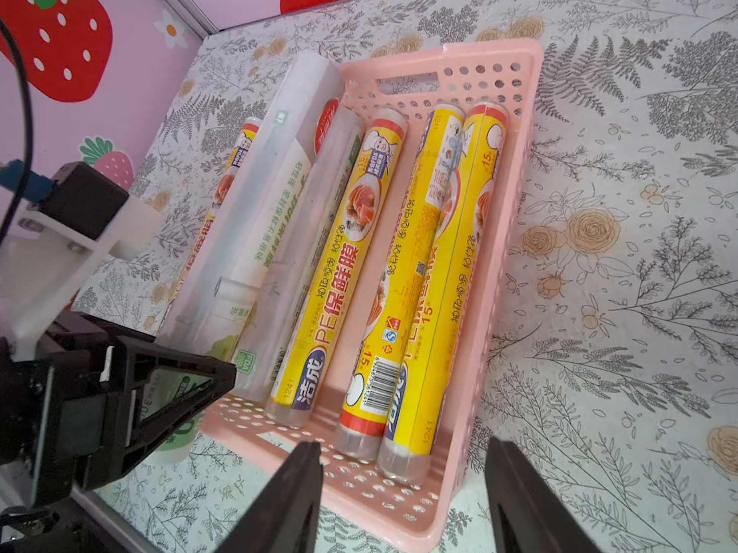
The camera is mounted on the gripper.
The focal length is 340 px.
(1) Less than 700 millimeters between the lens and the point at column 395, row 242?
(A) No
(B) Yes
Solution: B
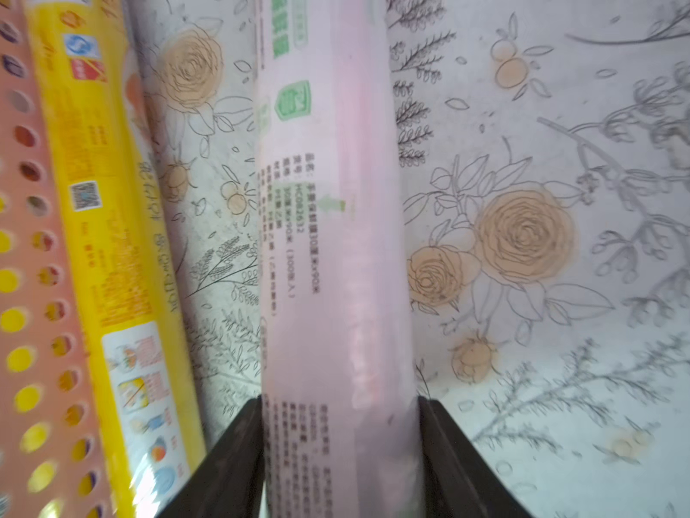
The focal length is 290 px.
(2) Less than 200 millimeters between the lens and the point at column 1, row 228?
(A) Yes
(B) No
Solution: A
